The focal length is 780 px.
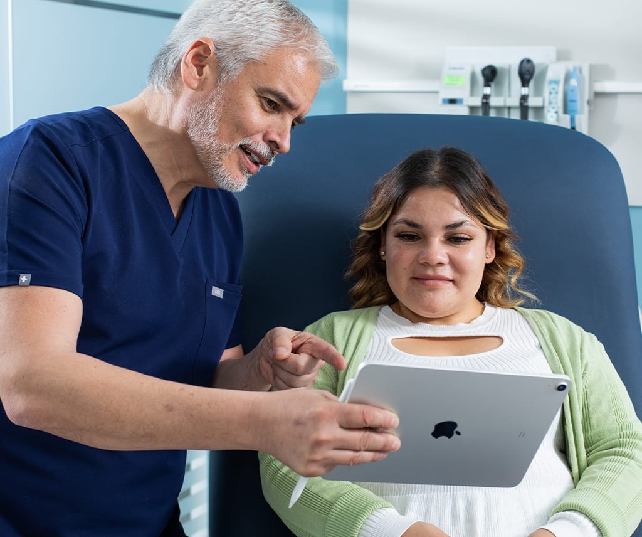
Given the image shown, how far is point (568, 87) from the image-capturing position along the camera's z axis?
225cm

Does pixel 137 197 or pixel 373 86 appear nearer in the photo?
pixel 137 197

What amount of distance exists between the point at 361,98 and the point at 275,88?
1.42m

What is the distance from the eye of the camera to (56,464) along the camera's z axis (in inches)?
44.8

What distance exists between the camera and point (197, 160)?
48.9 inches

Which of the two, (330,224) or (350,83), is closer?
(330,224)

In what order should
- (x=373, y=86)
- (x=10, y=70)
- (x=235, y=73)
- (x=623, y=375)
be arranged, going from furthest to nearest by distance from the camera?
(x=373, y=86), (x=10, y=70), (x=623, y=375), (x=235, y=73)

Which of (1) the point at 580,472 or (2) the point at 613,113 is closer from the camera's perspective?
(1) the point at 580,472

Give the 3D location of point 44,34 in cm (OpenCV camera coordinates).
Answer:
(-64, -54, 183)

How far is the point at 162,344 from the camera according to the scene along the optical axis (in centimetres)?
123

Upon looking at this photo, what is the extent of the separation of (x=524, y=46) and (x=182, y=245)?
1502 mm

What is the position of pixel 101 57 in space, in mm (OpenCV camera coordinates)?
(-561, -539, 1999)

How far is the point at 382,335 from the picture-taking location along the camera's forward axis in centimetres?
142

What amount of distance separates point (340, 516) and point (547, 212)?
0.75m

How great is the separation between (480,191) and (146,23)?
1.17 meters

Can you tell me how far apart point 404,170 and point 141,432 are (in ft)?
2.55

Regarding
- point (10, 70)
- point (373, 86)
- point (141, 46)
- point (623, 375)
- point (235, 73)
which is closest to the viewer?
point (235, 73)

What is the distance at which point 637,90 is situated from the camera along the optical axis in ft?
7.39

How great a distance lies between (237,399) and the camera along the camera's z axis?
862 mm

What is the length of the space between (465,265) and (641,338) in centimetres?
42

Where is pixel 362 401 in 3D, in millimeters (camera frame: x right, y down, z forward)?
(47, 151, 888)

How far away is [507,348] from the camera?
4.49 ft

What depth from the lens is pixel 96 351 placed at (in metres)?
1.15
